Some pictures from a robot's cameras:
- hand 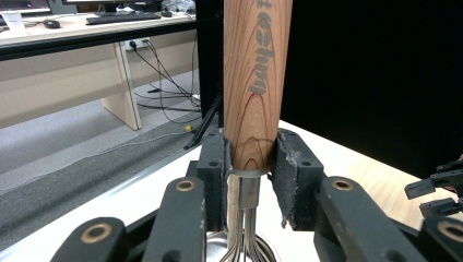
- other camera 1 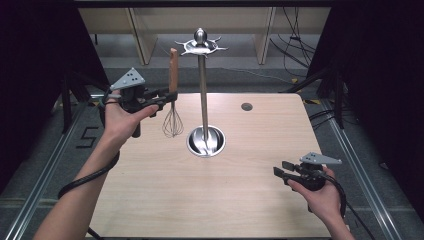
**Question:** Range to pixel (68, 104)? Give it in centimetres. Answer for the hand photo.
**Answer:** 137.9 centimetres

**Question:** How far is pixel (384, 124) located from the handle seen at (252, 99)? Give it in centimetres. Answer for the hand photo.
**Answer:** 112.9 centimetres

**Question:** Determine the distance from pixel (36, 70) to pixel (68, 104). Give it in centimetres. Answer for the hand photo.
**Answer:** 23.5 centimetres

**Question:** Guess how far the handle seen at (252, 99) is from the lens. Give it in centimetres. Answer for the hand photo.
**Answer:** 8.8 centimetres

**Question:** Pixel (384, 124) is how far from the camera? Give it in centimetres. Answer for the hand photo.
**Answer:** 101.3 centimetres

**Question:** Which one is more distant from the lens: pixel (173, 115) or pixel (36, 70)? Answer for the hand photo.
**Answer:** pixel (173, 115)

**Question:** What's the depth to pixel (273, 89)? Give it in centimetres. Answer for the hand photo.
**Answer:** 8.8 centimetres

